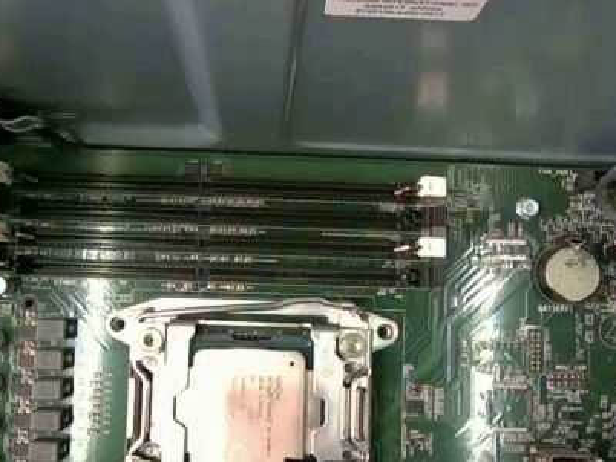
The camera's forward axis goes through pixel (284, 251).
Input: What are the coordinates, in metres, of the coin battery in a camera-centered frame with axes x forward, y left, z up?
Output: (0.214, -0.101, -0.009)
